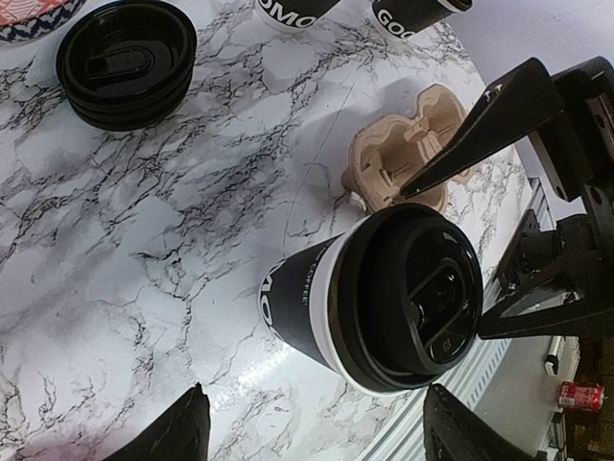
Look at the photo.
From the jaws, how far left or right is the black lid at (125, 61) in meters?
0.122 to the left
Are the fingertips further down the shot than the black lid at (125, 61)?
yes
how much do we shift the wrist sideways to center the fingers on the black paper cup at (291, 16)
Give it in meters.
0.021 to the left
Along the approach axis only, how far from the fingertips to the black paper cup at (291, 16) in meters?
0.240
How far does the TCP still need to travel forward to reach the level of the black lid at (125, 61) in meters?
0.132
